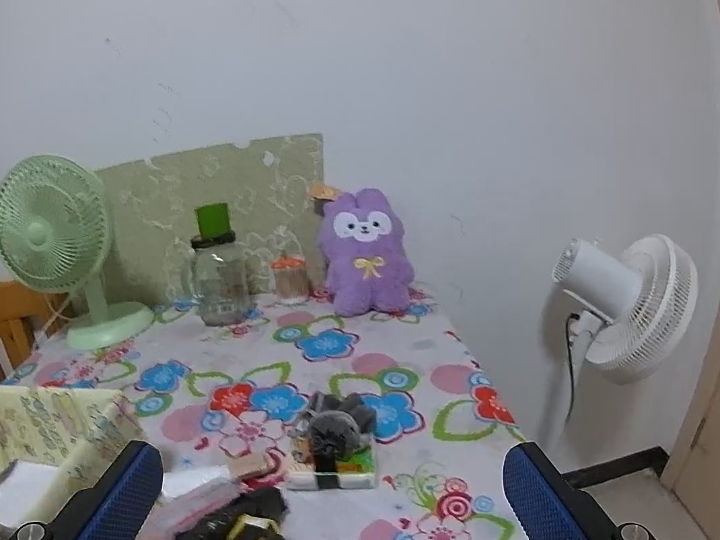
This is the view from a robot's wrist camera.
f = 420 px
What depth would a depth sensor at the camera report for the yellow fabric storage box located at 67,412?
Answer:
approximately 0.293 m
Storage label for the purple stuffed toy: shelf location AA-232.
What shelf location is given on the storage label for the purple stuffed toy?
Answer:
The shelf location given is AA-232.
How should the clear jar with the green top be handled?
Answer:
Grip it gently but securely around its body and keep it upright, since it may be breakable.
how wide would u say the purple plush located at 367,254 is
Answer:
approximately 0.125 m
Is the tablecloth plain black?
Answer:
No, it is floral.
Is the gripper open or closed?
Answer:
The gripper is open, with its two fingers wide apart.
